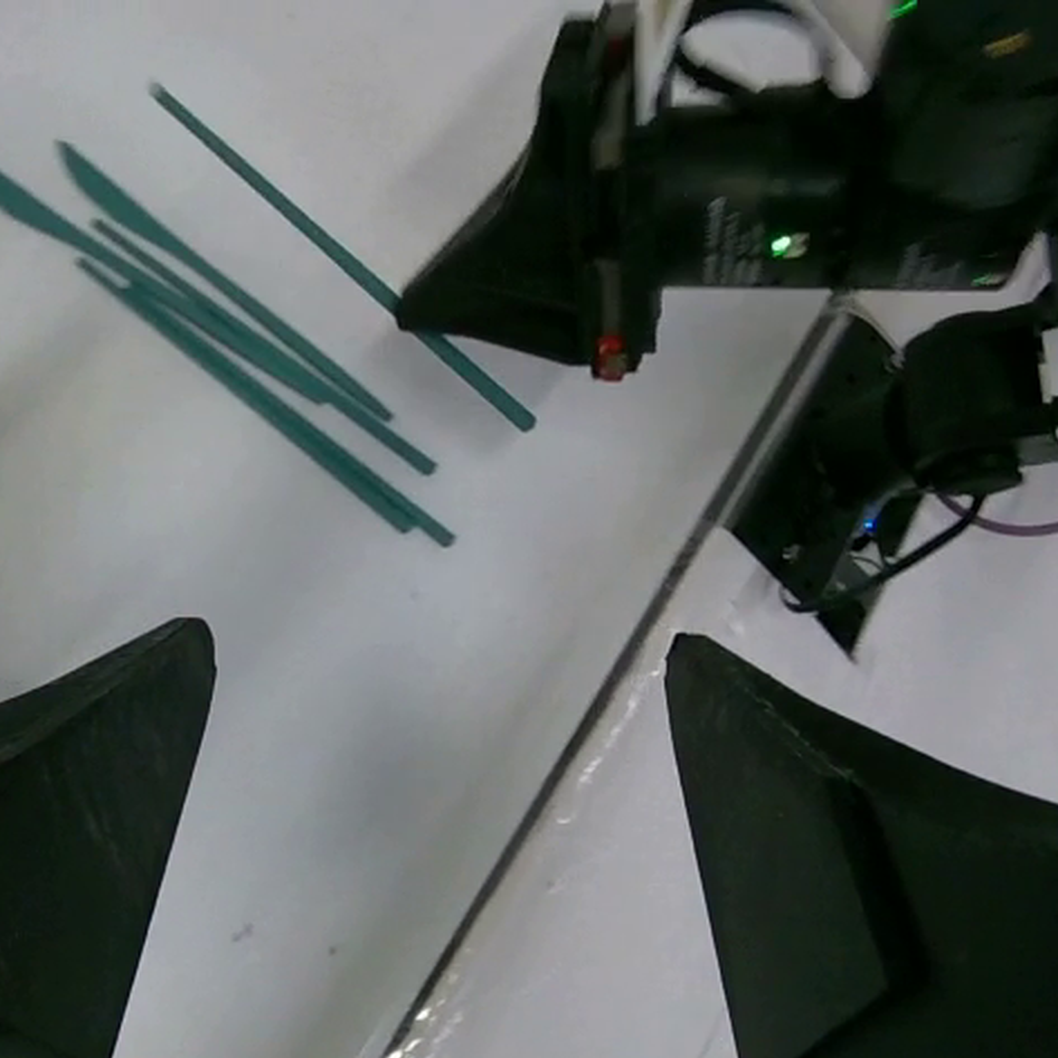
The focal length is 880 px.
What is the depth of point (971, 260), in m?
0.252
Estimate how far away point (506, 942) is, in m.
0.410
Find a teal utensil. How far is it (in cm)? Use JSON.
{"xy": [90, 177], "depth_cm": 38.9}
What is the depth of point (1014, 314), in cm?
41.4
